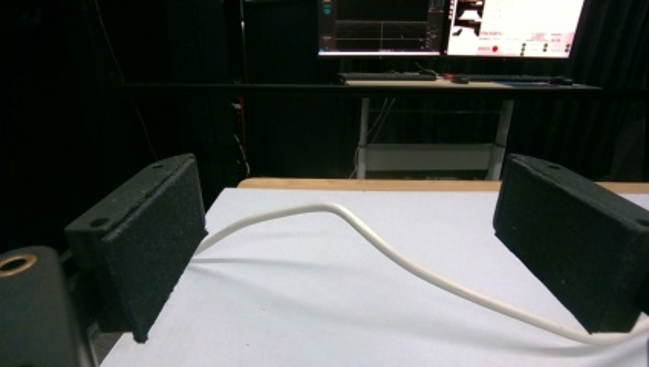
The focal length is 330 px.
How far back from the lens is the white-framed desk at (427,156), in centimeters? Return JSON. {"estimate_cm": 203.4}
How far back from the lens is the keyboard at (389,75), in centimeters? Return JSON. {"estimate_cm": 161.8}
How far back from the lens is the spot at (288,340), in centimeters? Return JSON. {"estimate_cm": 23.5}
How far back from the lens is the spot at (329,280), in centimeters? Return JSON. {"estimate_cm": 29.8}
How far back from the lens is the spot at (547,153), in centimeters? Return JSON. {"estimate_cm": 238.9}
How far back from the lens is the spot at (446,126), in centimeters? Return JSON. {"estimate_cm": 227.3}
